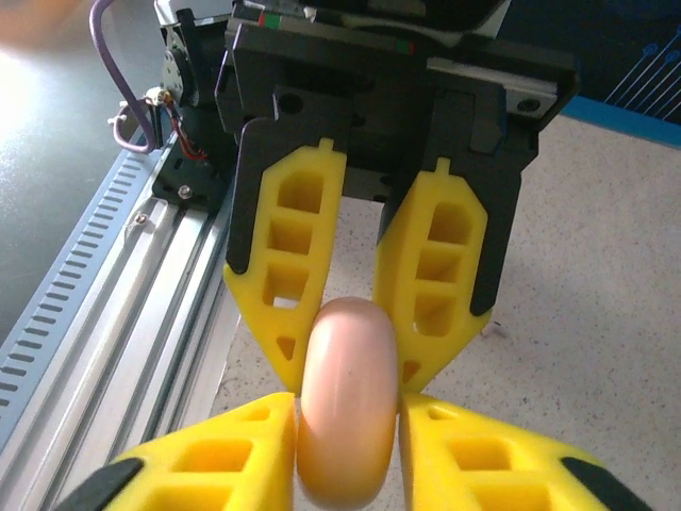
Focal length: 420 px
The spot at (510, 332) sits 43 cm from the camera.
Measured from the camera, the farther of the spot at (217, 375) and the spot at (291, 316) is the spot at (217, 375).
The estimated depth of the spot at (130, 23) from the camera is 55 cm.
Looking through the camera, the spot at (641, 183) is about 60 cm away.
The spot at (117, 269) appears at a camera distance of 38 cm.
